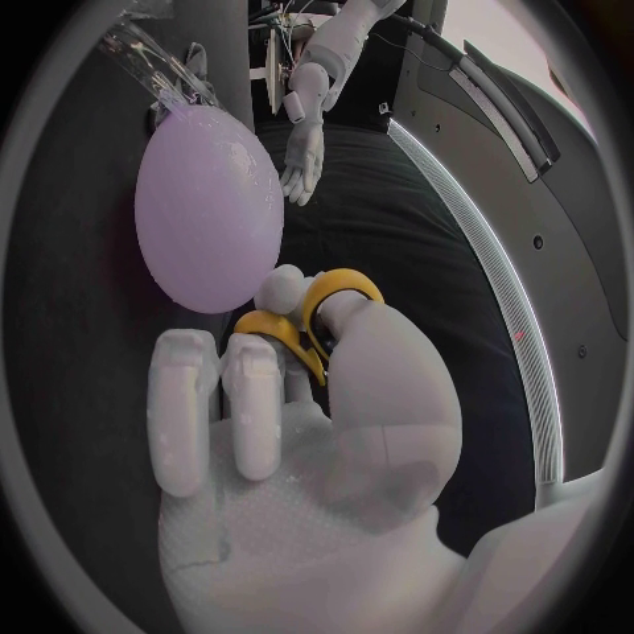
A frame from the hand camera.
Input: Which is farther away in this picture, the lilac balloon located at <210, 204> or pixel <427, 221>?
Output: Looks like pixel <427, 221>.
